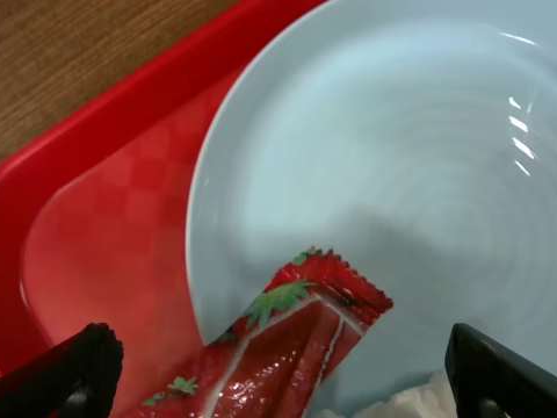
1. Does the hand's line of travel pass the plate at pixel (428, 144) at a distance of 5 centimeters or less?
no
2. How far ahead of the fingertips is the red serving tray at pixel (67, 259), measured along the gripper's pointing direction, in cm? Number only.
4.6
3. Should the hand be moved left or right to match up with the red serving tray at pixel (67, 259)?
left
4. What tool-frame translation puts the tip on the red wrapper at pixel (251, 377), in cm?
left: 0.7, down: 0.6, back: 0.5
5. How much more forward travel do the fingers need to be level with the plate at pixel (428, 144), in cm? Number only.
7.0
